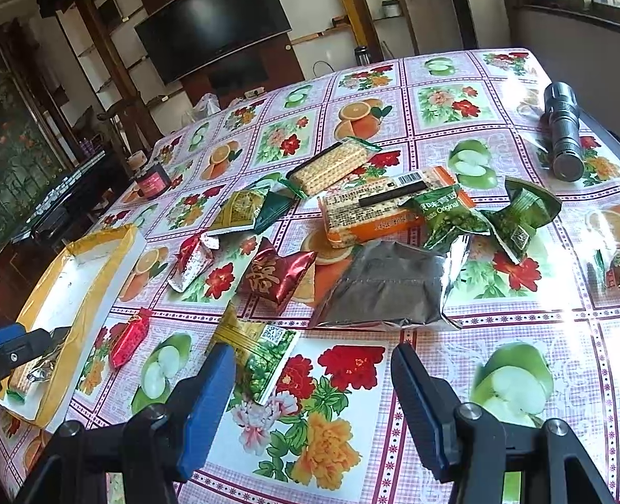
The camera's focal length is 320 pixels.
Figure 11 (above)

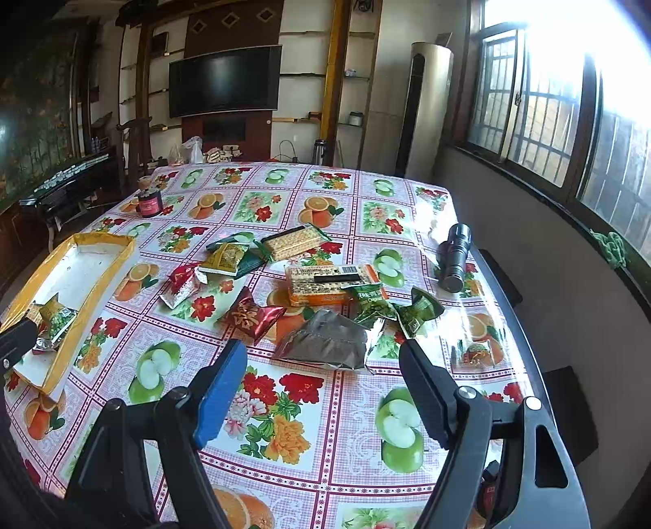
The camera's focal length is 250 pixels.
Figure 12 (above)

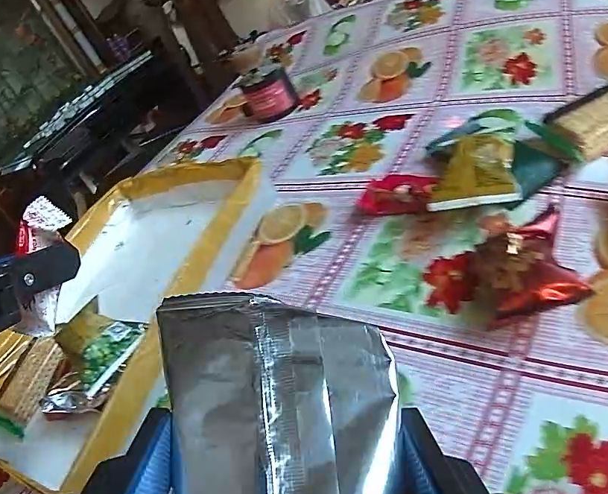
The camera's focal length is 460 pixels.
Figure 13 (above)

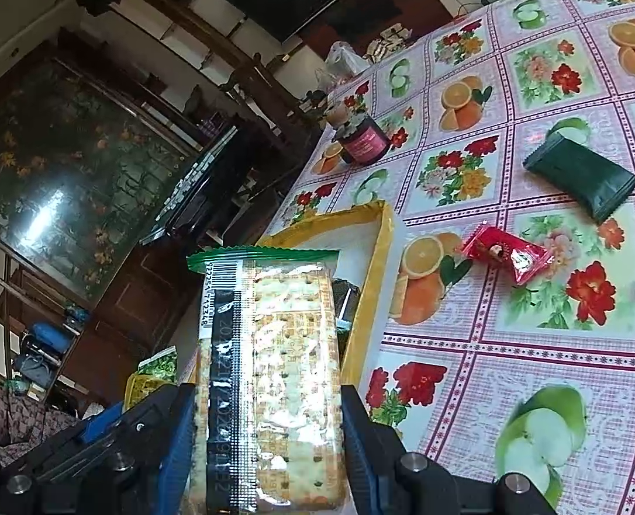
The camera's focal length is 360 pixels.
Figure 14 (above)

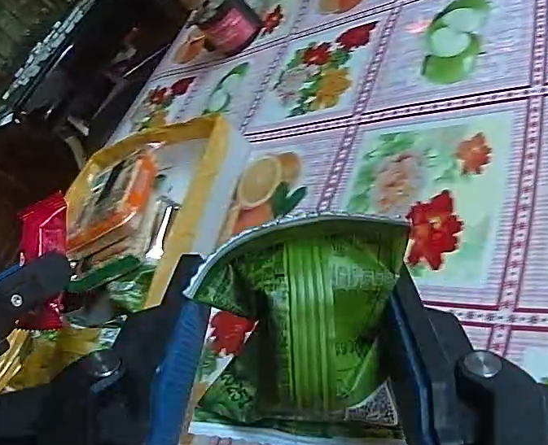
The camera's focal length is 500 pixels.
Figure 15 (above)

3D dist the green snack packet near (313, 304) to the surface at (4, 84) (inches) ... 130
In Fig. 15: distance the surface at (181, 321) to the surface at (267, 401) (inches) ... 1
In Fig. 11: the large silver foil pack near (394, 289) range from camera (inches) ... 7
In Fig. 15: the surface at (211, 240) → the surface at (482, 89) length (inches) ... 8
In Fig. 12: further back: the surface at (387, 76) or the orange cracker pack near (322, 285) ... surface at (387, 76)
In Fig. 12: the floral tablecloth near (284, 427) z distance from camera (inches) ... 7
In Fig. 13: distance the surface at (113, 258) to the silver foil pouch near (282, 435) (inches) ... 15
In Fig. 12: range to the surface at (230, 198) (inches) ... 19
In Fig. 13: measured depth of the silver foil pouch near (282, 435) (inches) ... 4
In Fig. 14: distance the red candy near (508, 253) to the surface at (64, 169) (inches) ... 129
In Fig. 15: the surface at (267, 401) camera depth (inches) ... 4
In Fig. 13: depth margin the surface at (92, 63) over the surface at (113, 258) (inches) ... 103
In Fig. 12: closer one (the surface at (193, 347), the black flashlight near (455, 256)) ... surface at (193, 347)
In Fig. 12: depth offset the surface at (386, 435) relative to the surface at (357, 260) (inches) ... -8
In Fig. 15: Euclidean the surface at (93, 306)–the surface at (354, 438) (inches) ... 11
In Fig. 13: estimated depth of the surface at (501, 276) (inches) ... 7
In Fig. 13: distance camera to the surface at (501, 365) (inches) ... 7
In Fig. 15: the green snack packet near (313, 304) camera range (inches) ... 4
